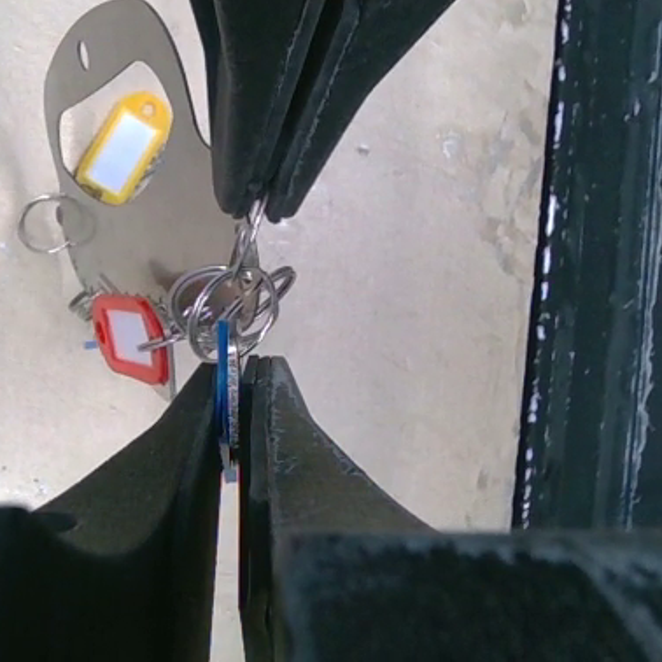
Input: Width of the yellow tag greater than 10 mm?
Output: Yes
